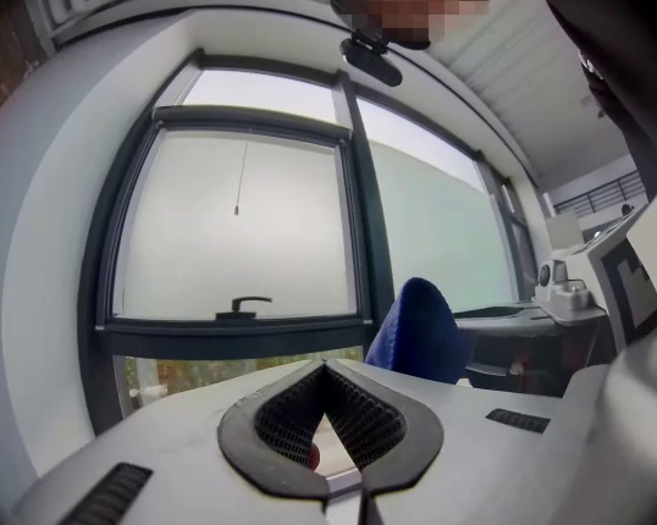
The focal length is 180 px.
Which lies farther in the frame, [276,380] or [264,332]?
[264,332]

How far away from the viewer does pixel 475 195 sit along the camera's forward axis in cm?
122.8

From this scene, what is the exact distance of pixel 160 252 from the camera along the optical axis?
45.7 centimetres

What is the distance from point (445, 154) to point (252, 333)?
1672mm

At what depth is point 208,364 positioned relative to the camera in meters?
0.469

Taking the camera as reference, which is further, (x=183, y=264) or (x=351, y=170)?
(x=351, y=170)

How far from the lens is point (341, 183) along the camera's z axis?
28.43 inches

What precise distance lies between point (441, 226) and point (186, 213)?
1.161m

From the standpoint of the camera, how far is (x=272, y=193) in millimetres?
621

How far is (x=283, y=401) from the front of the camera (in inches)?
2.74

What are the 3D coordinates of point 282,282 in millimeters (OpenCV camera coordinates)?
(-146, 64, 576)

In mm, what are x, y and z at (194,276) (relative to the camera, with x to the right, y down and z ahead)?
(-407, 42, 485)

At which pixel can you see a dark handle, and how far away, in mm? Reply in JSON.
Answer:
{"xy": [236, 313], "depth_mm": 495}

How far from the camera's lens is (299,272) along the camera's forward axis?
601 mm

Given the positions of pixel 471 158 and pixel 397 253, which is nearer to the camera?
pixel 397 253

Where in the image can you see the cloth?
[419, 331]

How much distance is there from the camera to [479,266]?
1031 millimetres

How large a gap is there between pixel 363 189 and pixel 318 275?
14.73 inches

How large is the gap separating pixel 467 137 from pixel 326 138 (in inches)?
64.04
